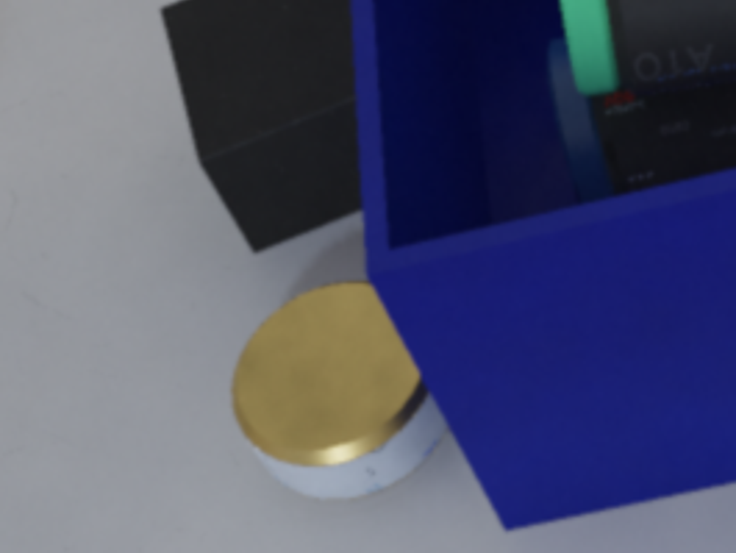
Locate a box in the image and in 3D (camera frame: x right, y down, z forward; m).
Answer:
[273, 93], at (-0.039, -0.076, 0.858)

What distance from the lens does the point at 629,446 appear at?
737mm

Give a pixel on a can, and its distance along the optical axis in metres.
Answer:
(334,395), 0.798 metres

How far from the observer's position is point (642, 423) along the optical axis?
0.726 meters

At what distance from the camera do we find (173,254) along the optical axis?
3.000 feet

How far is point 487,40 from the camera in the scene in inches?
36.47
